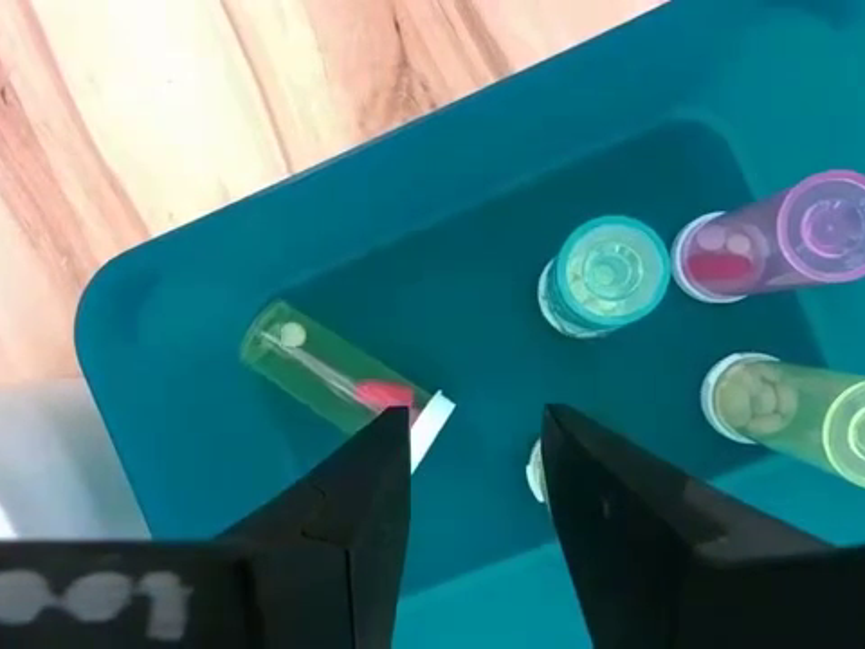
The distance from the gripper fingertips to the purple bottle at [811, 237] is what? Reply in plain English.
The purple bottle at [811, 237] lies roughly 7.5 cm from the fingertips.
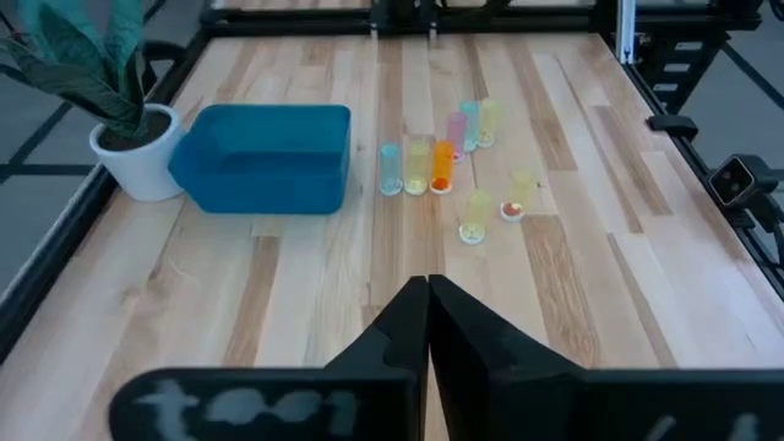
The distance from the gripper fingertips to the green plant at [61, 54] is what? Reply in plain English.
The green plant at [61, 54] lies roughly 42.6 cm from the fingertips.
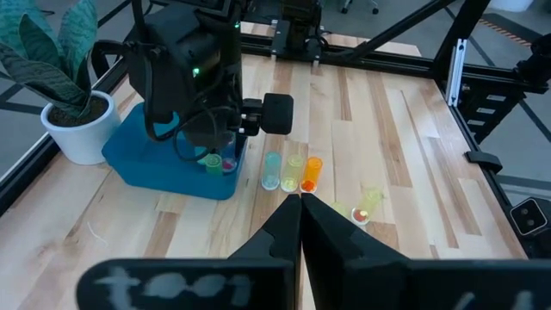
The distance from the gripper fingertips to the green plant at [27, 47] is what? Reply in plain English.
The green plant at [27, 47] lies roughly 37.6 cm from the fingertips.
